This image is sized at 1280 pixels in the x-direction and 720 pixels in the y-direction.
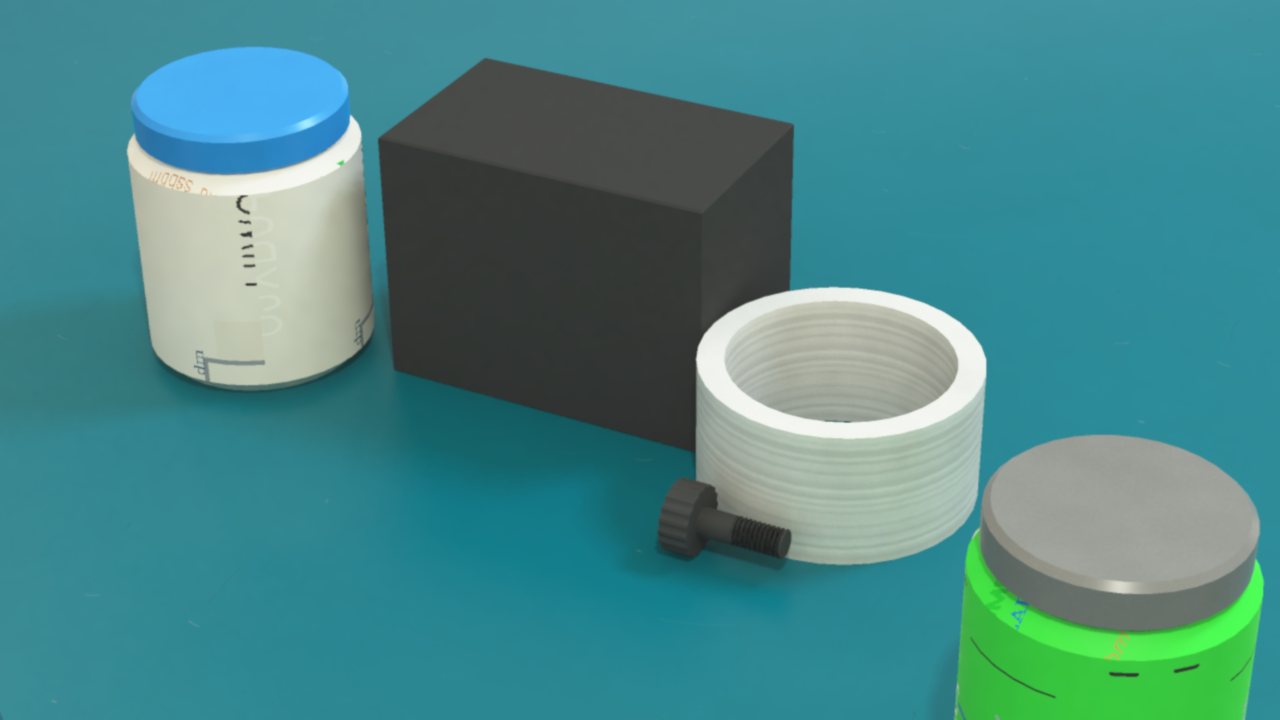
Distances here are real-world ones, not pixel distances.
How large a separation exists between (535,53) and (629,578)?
1.311 feet

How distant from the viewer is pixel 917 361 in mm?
863

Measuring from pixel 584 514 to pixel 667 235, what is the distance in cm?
9.6

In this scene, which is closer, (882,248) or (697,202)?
(697,202)

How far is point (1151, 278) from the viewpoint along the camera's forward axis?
973 mm

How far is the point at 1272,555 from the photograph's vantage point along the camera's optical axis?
2.689 ft

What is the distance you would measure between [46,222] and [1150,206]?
0.44m

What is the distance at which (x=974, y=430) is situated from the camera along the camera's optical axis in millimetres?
822

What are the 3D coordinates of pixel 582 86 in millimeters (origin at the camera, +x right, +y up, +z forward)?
(-20, 96, 903)

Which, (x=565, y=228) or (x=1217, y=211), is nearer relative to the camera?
(x=565, y=228)

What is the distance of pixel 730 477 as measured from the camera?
2.693 feet

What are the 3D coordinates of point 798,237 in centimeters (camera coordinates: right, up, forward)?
(6.2, 4.8, 100.3)

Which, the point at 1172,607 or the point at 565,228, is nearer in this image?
the point at 1172,607

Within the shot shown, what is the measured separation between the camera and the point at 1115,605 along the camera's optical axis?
0.62 meters

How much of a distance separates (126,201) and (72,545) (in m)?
0.24

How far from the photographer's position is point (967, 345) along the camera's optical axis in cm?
83.9

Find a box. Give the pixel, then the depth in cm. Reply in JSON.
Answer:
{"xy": [578, 241], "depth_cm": 85.2}

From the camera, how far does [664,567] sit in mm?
817
